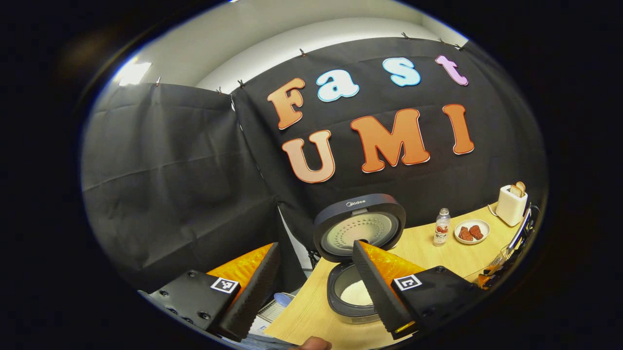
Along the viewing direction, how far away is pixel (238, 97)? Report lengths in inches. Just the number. 41.0
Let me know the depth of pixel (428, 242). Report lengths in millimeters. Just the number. 485
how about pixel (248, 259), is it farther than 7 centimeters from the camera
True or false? True
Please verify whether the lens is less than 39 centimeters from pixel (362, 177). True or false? False
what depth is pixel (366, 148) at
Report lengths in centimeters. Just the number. 72.9
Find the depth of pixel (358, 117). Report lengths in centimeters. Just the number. 71.5
